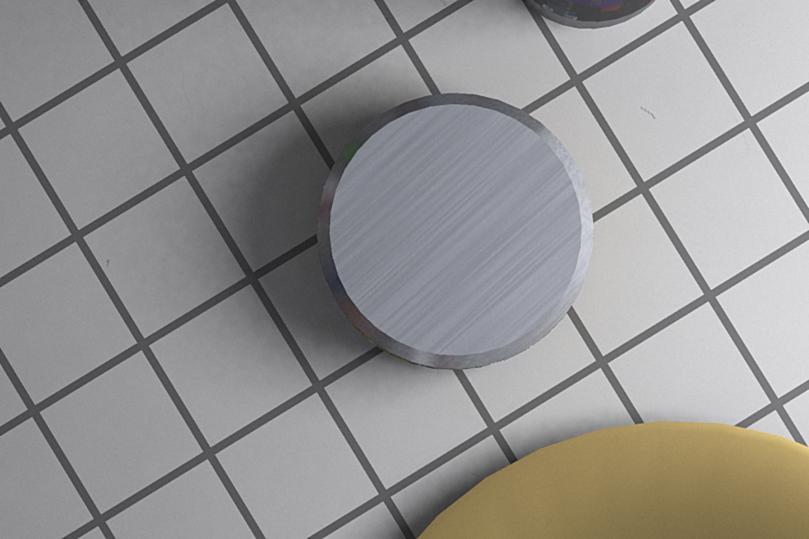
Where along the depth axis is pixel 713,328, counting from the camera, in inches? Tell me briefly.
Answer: The z-distance from the camera to pixel 713,328 is 29.6 inches.
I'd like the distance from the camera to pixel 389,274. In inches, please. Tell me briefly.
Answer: From the lens, pixel 389,274 is about 28.2 inches away.
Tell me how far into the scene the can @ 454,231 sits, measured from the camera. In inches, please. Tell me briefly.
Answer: From where the picture was taken, the can @ 454,231 is about 28.2 inches away.
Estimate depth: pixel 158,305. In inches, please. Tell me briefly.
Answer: Along the camera's viewing axis, pixel 158,305 is 29.5 inches out.
